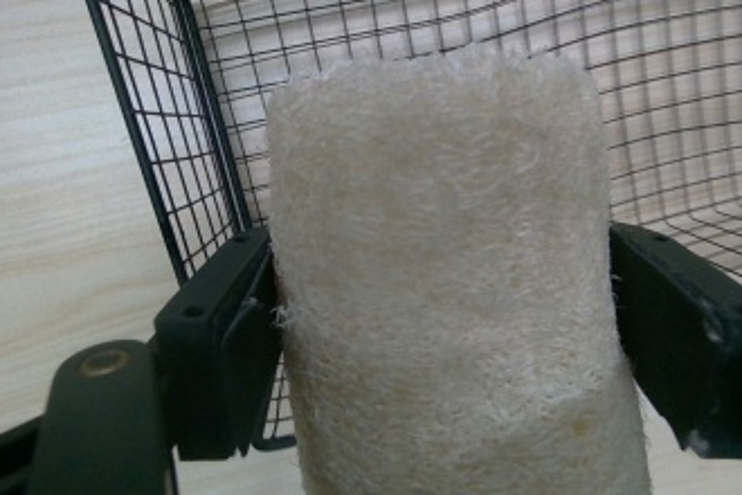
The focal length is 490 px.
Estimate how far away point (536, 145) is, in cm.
7.1
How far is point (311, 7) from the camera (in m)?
0.195
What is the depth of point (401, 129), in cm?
7.0
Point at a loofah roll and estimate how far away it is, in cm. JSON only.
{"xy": [462, 383], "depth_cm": 7.2}
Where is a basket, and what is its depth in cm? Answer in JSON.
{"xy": [720, 41], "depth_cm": 22.6}
